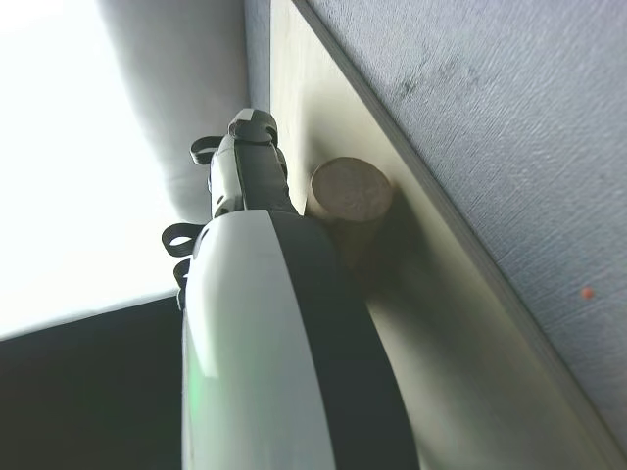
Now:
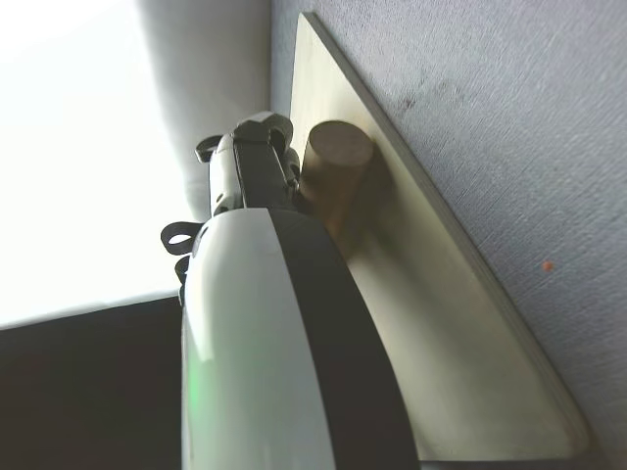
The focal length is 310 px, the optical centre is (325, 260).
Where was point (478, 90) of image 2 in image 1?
[497, 72]
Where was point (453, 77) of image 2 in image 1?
[464, 55]
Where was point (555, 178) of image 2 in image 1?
[604, 188]
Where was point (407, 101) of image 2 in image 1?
[405, 84]
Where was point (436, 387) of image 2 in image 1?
[448, 406]
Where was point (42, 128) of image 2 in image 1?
[5, 130]
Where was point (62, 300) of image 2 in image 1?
[53, 305]
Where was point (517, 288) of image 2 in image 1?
[547, 314]
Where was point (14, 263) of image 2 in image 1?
out of view
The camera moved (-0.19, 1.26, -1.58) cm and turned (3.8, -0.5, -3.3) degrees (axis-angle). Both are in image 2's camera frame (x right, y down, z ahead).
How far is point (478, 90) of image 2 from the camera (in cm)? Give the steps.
Same point in image 1: (497, 72)
Lens distortion: too large to triangulate
Estimated depth ≈ 8.5 cm
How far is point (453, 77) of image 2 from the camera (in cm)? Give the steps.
Same point in image 1: (464, 55)
Lens distortion: too large to triangulate
Estimated depth ≈ 9.2 cm
